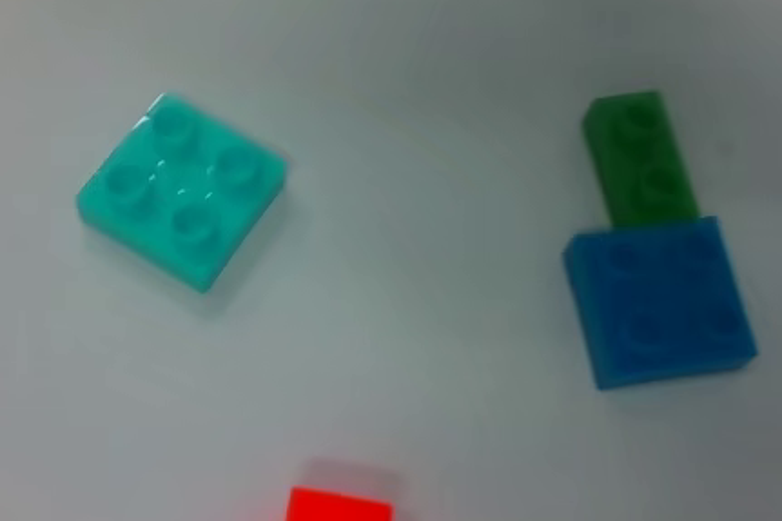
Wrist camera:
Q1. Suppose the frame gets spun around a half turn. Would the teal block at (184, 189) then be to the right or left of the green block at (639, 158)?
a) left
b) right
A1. b

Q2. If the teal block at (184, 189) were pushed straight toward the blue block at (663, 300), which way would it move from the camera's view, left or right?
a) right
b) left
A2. a

